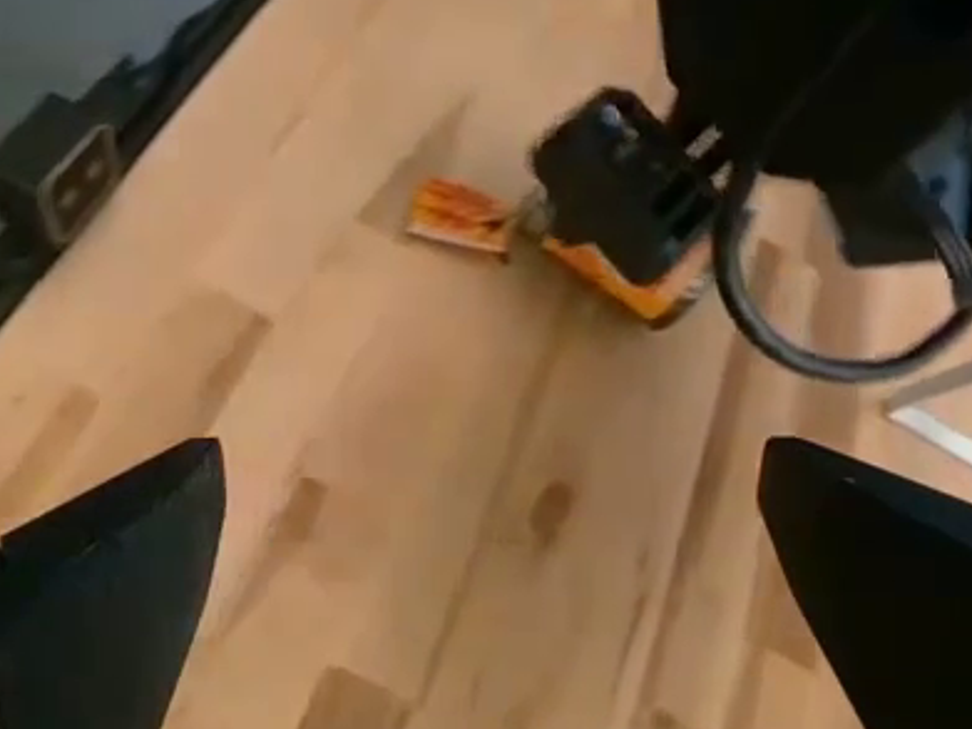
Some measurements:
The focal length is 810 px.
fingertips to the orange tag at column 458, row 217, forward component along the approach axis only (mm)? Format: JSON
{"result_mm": 319}
